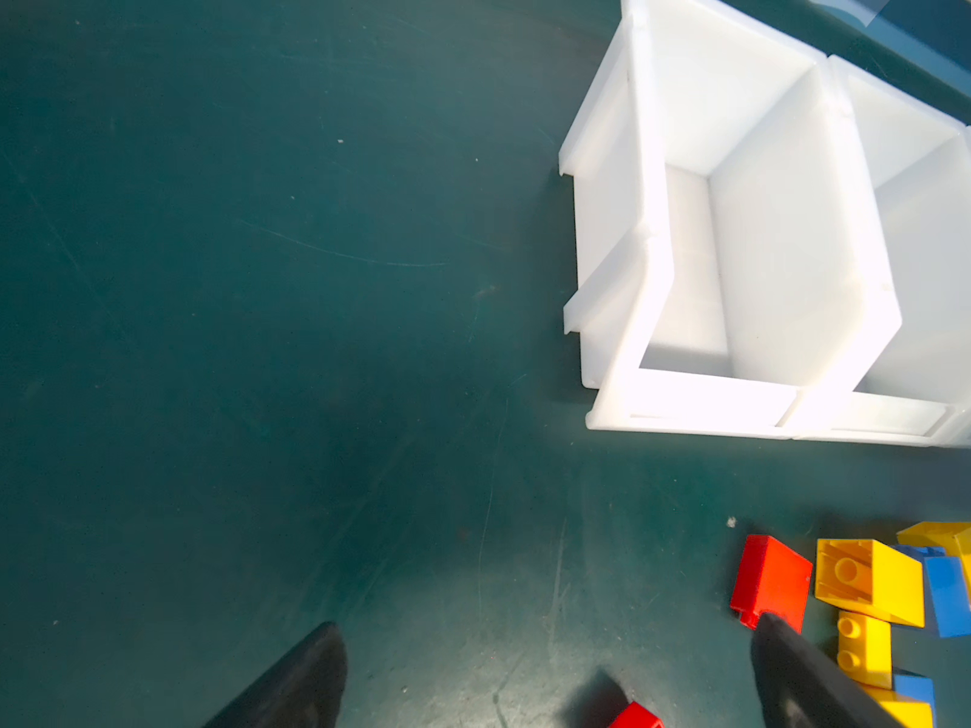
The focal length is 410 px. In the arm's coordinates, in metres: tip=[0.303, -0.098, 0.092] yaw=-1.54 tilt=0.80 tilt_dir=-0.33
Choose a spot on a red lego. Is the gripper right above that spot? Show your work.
Red lego: at (771, 579)
Going straight down, the gripper lands at: (473, 572)
Error right in the picture ≈ 0.147 m
Error up in the picture ≈ -0.009 m
Picture right, in the arm's axes = (cos(yaw), sin(yaw)) = (cos(-1.54), sin(-1.54)) = (0.031, -1.000)
Picture up, in the arm's axes = (-sin(yaw), cos(yaw)) = (1.000, 0.031)
Move = error right · picture right + error up · picture up = 0.147 · (0.031, -1.000) + (-0.009) · (1.000, 0.031) = (-0.004, -0.147) m
Goal = tip + move = (0.303, -0.098) + (-0.004, -0.147) = (0.299, -0.245) m
Distance to move = √((-0.004)² + (-0.147)²) = 0.147 m
Lined up (within 0.02 m)? 0.147 ≥ 0.02, so no
